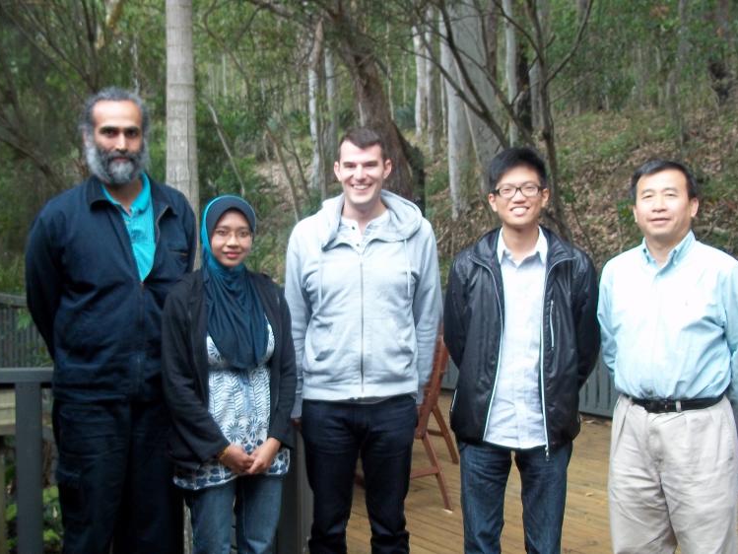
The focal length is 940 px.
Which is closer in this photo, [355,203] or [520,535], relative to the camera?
[355,203]

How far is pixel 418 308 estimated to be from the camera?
3483 mm

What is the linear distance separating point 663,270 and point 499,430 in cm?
79

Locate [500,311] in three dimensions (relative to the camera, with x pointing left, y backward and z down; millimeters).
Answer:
(-458, -3310, 123)

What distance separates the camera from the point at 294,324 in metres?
3.43

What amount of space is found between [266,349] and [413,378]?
1.88 ft

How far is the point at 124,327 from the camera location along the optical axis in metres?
3.00

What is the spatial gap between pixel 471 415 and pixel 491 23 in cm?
969

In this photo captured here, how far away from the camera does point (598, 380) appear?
8.35 meters

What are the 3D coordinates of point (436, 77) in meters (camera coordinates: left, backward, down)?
(-1.84, -25.89, -5.48)

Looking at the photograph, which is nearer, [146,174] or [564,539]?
[146,174]

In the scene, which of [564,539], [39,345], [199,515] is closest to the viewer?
[199,515]

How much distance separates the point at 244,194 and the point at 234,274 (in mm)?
12307

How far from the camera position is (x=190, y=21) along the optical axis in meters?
6.54

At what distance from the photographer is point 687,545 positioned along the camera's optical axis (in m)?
3.23

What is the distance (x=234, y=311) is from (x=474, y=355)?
86cm

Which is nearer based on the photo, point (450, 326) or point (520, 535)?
point (450, 326)

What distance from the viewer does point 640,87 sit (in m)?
21.0

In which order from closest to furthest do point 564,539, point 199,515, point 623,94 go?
point 199,515 < point 564,539 < point 623,94

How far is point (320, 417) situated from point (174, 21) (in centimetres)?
396

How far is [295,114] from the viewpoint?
16.9 metres

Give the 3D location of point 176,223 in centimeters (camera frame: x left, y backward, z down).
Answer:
(66, -321, -18)

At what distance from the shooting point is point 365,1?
8.98m
